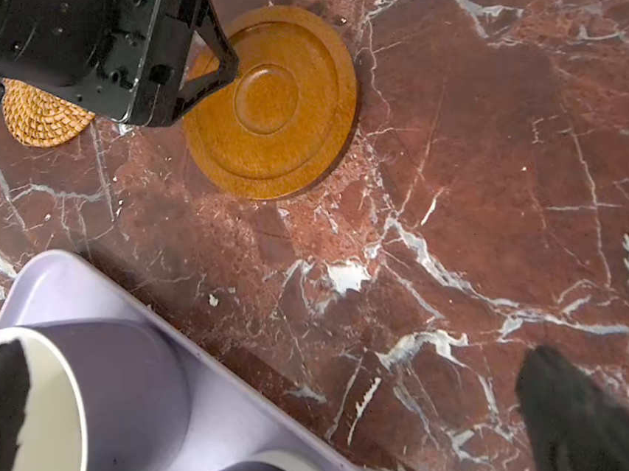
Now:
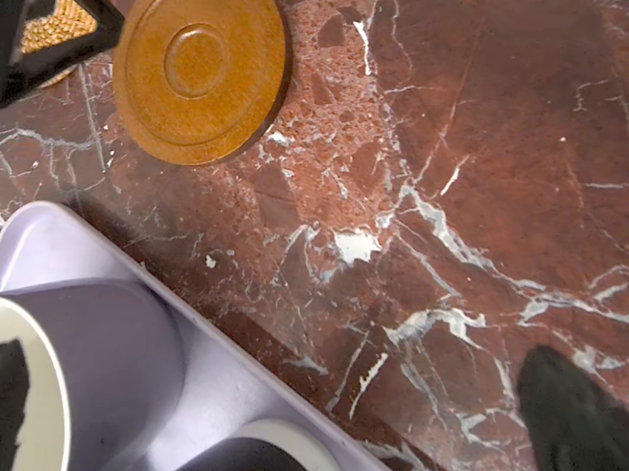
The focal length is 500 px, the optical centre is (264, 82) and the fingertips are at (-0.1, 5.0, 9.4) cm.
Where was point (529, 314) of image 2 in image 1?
[507, 330]
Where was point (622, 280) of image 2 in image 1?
[585, 293]
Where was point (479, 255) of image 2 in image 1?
[458, 278]
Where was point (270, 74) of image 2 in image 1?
[274, 122]
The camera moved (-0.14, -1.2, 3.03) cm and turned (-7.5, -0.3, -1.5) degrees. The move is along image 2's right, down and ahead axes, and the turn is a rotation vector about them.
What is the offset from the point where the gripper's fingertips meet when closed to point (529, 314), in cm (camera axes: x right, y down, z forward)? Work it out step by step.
Match in image 1: (507, 330)
Lens distortion: small
Without the rotation = (507, 330) rotated by (7.5, 0.3, 1.5) degrees = (492, 259)
Parallax in y = 259 - 314 = -55 px
Pixels from centre = 259 - 82 = 177 px
Depth = (focal length * move down - pixels from centre * move ahead) / parallax = (500 * (-1.2) - 177 * 3.03) / (-55) = (-600 - 536.31) / (-55) = -1136.31 / (-55) = 20.7 cm
Right of the camera ≈ 11.0 cm
Down from the camera ≈ 9.0 cm
Offset = (right, down, depth) - fingertips = (11.0, 9.0, 20.7) - (-0.1, 5.0, 9.4) = (11.1, 4.0, 11.3) cm
Between the fingers? no
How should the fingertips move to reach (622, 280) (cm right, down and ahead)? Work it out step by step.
Match in image 1: (585, 293)
Lens distortion: small
Without the rotation = (585, 293) rotated by (7.5, 0.3, 1.5) degrees = (569, 228)
Parallax in x = 569 - 622 = -53 px
Pixels from centre = 569 - 264 = 305 px
Depth = (focal length * move right - pixels from centre * move ahead) / parallax = (500 * (-0.14) - 305 * 3.03) / (-53) = (-70 - 924.15) / (-53) = -994.15 / (-53) = 18.8 cm
Right of the camera ≈ 13.5 cm
Down from the camera ≈ 7.0 cm
Offset = (right, down, depth) - fingertips = (13.5, 7.0, 18.8) - (-0.1, 5.0, 9.4) = (13.6, 2.0, 9.4) cm
Between the fingers? no
